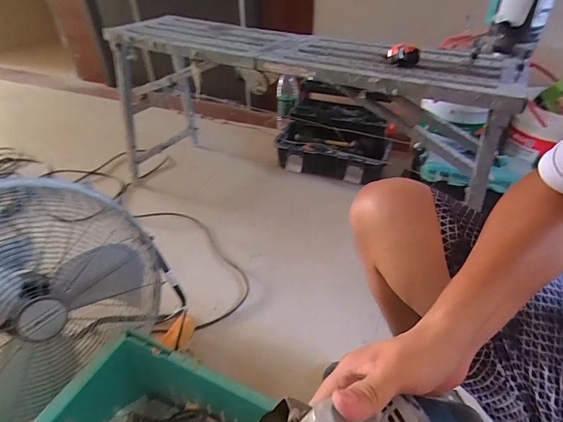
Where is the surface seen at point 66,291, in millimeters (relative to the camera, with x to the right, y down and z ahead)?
(-402, 150, 630)

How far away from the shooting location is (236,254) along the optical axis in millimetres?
1078

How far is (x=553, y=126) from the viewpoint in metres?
1.060

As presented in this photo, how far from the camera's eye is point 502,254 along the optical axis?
331mm

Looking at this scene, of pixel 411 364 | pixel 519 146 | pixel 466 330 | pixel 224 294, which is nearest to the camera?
pixel 411 364

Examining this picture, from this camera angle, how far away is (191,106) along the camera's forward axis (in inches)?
59.94

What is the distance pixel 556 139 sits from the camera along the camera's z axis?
1.101 m

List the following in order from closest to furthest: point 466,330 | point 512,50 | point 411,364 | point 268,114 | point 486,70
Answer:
1. point 411,364
2. point 466,330
3. point 512,50
4. point 486,70
5. point 268,114

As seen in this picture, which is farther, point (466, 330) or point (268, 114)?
point (268, 114)

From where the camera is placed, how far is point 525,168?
112.0 centimetres

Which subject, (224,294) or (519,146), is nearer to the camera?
(224,294)

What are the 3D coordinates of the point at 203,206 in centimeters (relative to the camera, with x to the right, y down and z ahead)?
(-28.4, -1.6, 122.5)

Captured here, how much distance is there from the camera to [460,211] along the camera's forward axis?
437 millimetres

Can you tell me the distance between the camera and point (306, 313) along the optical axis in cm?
96.0

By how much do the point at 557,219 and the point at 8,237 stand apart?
77.0cm

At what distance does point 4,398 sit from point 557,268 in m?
0.855

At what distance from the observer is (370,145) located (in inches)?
54.76

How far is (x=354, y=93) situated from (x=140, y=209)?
904 millimetres

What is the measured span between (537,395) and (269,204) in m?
0.941

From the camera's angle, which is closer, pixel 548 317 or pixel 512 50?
pixel 548 317

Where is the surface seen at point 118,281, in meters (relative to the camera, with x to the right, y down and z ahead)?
(-0.356, 0.154, 0.736)

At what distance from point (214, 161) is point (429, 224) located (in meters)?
1.327

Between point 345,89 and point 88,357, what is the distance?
0.791 metres
